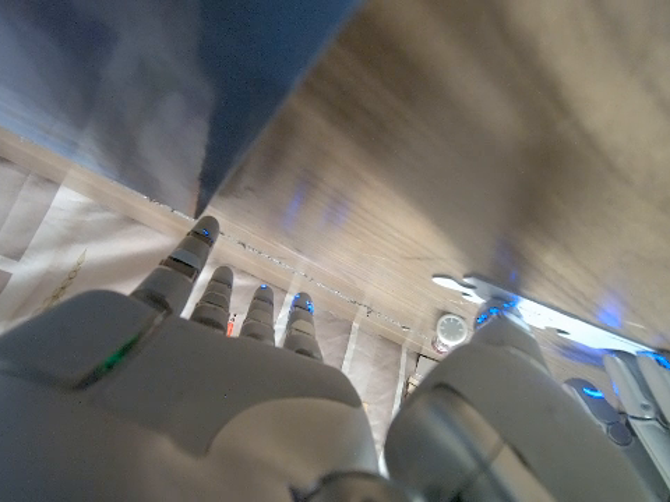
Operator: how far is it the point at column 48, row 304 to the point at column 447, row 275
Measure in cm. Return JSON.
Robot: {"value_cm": 51}
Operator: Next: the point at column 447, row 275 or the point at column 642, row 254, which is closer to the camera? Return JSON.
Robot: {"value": "point at column 642, row 254"}
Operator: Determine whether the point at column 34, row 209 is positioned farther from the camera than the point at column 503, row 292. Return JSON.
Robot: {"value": true}
